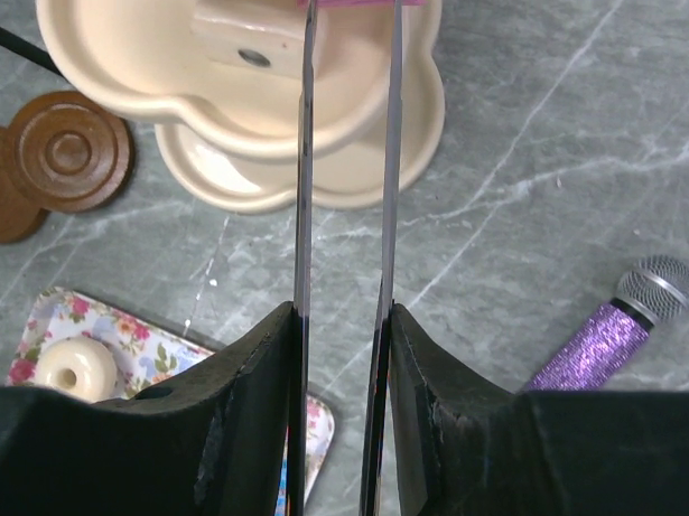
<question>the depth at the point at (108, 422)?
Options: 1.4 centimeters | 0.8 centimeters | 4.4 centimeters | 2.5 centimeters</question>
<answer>4.4 centimeters</answer>
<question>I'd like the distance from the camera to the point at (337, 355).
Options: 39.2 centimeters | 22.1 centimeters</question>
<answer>39.2 centimeters</answer>
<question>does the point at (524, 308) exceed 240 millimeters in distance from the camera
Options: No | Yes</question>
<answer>Yes</answer>
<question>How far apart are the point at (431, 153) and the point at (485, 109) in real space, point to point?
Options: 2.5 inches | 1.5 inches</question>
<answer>2.5 inches</answer>
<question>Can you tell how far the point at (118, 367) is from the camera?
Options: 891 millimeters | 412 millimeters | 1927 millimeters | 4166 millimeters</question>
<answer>412 millimeters</answer>
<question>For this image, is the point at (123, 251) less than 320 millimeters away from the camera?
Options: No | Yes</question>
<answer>No</answer>
